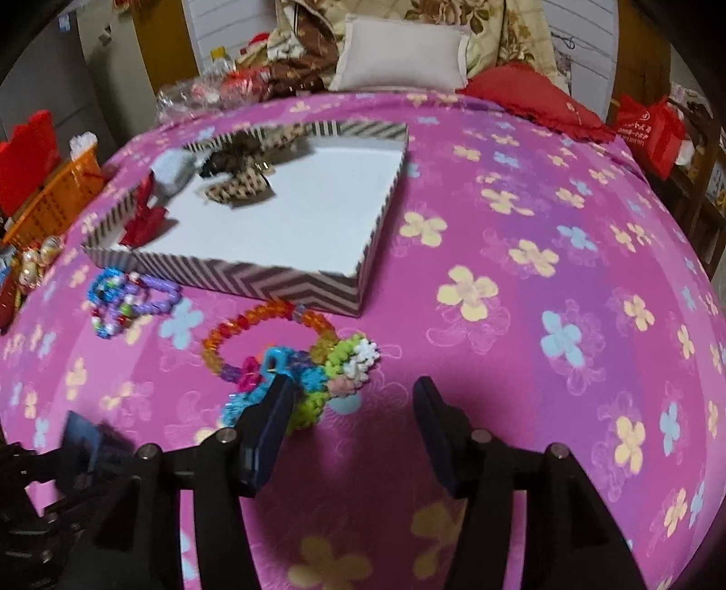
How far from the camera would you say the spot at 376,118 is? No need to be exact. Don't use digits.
thirty-six centimetres
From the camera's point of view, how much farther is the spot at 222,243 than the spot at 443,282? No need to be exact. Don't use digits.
four centimetres
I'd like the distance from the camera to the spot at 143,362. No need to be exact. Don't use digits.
fifteen centimetres
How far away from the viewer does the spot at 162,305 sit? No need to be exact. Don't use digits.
seventeen centimetres
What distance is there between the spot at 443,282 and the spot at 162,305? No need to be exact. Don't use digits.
twenty centimetres
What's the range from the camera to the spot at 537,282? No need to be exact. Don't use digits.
sixteen centimetres
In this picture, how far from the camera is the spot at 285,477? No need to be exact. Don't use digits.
eleven centimetres
